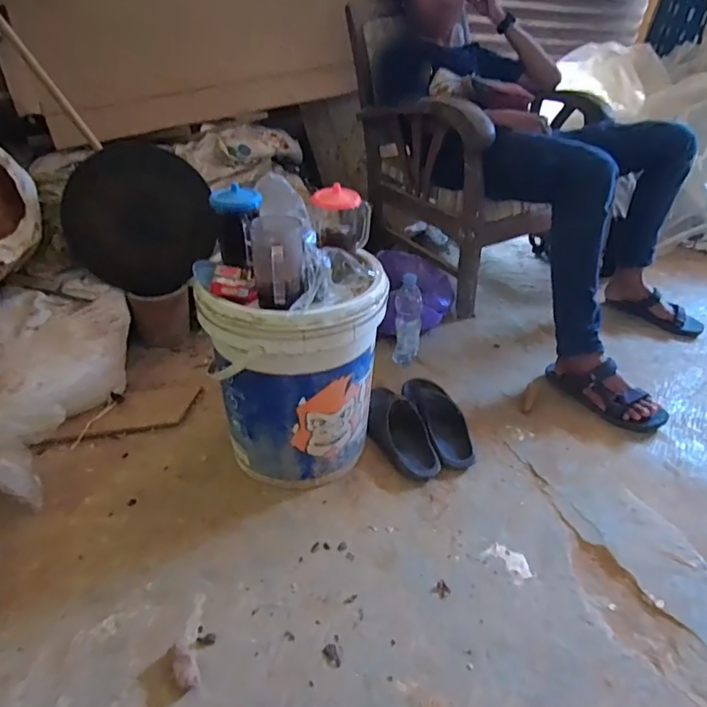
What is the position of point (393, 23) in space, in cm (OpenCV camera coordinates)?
(11.4, -94.1, 139.8)

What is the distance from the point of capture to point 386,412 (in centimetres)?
98.5

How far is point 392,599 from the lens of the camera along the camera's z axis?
74.7 centimetres

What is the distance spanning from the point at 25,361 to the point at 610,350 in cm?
135.6

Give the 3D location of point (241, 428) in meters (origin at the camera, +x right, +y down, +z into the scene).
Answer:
(-0.188, 0.125, 0.854)

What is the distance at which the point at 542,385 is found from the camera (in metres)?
1.16

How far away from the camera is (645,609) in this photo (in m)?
0.74

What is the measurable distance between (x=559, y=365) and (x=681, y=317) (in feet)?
1.55

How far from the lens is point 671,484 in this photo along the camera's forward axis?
0.92m

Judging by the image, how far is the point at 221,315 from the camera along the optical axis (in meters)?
0.71

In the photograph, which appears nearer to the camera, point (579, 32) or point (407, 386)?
point (407, 386)

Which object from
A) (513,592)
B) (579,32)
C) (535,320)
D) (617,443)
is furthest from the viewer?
(579,32)

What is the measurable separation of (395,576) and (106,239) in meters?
0.92

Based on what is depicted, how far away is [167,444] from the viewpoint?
99.3cm

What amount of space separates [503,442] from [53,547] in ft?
2.65

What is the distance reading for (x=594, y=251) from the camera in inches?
40.91

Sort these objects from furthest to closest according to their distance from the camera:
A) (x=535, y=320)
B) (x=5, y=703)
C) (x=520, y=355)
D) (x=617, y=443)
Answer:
(x=535, y=320), (x=520, y=355), (x=617, y=443), (x=5, y=703)

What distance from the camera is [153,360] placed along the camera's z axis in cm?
121.0

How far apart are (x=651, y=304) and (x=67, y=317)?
1.48 meters

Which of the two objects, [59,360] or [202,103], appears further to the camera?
[202,103]

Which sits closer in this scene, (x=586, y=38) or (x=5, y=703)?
(x=5, y=703)

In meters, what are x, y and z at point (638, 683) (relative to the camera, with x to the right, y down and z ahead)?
(0.366, 0.423, 0.661)

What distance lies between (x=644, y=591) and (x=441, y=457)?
0.36 m
